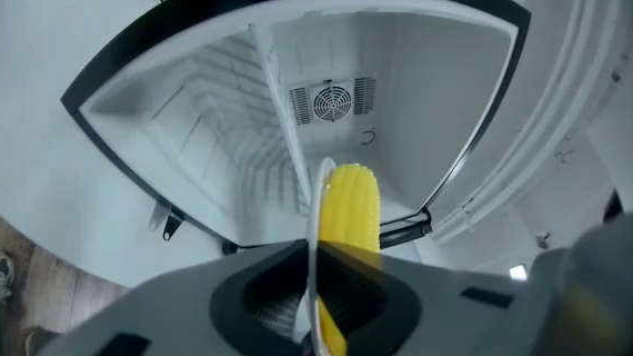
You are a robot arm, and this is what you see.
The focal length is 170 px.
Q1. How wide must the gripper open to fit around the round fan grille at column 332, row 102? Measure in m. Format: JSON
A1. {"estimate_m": 0.079}

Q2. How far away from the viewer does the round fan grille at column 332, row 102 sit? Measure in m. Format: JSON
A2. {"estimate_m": 0.338}

